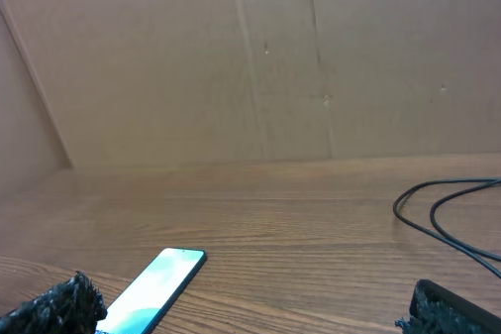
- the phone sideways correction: left by 5.4 inches
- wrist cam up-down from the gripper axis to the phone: down by 8.5 inches
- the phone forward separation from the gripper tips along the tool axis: 7.6 inches
